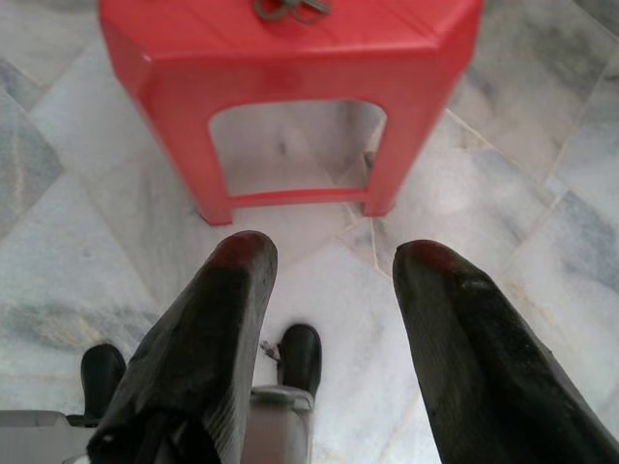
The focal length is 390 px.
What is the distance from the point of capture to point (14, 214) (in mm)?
688

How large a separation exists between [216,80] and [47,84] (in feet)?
2.11

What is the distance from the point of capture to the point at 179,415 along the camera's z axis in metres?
0.09

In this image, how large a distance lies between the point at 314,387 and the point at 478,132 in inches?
21.32

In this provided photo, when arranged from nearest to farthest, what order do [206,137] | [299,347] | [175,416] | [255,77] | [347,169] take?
1. [175,416]
2. [255,77]
3. [206,137]
4. [299,347]
5. [347,169]

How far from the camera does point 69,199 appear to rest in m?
0.69

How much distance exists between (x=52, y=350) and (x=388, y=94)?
676mm

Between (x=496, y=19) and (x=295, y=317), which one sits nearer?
(x=295, y=317)

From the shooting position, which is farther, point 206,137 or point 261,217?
point 261,217

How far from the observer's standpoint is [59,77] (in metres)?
0.73

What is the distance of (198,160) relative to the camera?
416 millimetres

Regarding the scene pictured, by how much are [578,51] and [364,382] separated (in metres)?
0.76

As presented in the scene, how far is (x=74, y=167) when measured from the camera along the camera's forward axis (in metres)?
0.70

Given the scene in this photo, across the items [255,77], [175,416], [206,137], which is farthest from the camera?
[206,137]

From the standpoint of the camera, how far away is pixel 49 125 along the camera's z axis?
0.71 m

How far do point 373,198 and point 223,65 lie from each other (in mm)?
363

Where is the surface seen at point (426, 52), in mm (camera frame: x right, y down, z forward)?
(82, -124, 269)

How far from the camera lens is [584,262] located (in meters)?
0.70

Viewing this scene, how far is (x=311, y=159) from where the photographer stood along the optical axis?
70.9cm

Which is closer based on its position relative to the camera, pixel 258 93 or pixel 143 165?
pixel 258 93

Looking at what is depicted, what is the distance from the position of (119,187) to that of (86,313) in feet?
0.74

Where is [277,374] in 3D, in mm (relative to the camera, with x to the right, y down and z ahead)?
(-51, 237, 642)

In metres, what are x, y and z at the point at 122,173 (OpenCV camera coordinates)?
(-0.333, -0.103, 0.700)
